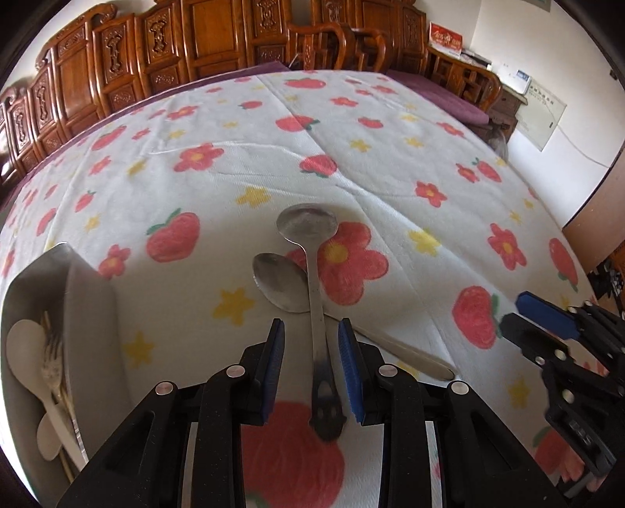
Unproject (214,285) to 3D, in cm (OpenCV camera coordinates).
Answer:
(-6.3, 1.2, 14.6)

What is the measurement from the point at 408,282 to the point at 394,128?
23.2cm

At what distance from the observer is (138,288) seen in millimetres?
139

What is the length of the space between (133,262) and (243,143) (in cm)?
16.6

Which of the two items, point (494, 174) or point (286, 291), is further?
point (494, 174)

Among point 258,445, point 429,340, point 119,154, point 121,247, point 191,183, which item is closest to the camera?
point 258,445

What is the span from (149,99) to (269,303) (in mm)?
1062

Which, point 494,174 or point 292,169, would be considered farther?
point 494,174

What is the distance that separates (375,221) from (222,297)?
0.409 ft

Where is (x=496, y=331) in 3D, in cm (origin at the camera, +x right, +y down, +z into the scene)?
(14.0, 5.0, 13.8)

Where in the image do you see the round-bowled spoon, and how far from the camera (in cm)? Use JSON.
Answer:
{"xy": [307, 225], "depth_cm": 16.5}

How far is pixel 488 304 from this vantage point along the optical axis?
0.488ft

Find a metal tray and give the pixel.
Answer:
(90,313)

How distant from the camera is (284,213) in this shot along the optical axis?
17.1cm

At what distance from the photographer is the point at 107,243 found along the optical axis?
156 millimetres

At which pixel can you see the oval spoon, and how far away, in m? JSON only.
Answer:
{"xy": [279, 281], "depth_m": 0.142}

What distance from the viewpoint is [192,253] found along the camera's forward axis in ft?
0.513

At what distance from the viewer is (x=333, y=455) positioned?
0.099 meters

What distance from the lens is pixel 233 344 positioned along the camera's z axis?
12.8cm

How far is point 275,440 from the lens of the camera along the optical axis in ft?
0.333
